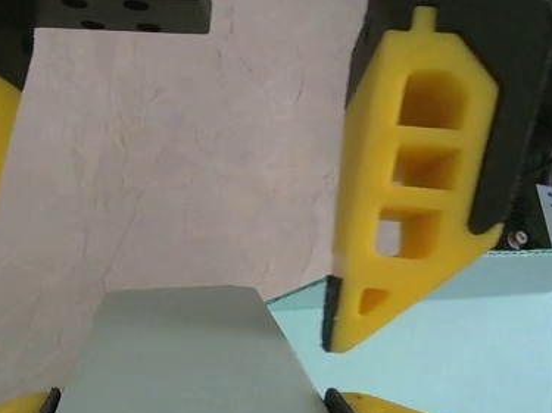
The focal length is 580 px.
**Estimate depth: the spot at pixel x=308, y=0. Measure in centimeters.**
50.2cm

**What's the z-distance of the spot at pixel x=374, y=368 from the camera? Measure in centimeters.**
17.4cm

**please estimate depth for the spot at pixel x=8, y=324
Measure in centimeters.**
29.2cm

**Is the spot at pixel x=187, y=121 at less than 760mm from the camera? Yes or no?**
yes

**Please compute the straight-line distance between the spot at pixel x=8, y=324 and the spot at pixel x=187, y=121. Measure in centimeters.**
18.0cm

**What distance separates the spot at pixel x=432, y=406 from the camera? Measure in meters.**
0.179m

